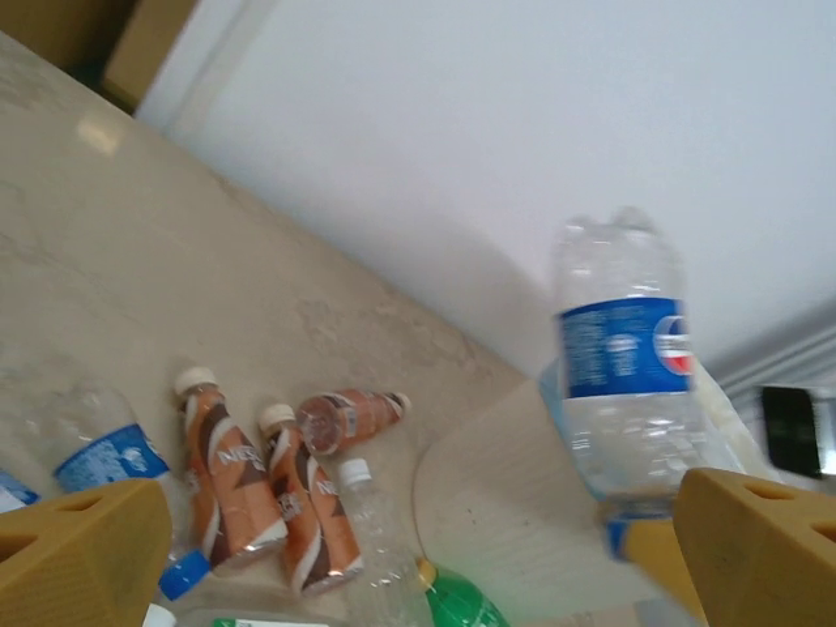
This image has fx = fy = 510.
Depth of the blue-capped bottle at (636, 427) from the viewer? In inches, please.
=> 8.6 inches
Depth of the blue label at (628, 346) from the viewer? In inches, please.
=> 8.7 inches
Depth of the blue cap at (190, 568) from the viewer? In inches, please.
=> 13.0 inches
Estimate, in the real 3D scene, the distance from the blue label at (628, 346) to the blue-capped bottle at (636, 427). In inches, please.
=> 1.4 inches
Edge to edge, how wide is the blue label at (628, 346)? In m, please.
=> 0.054 meters
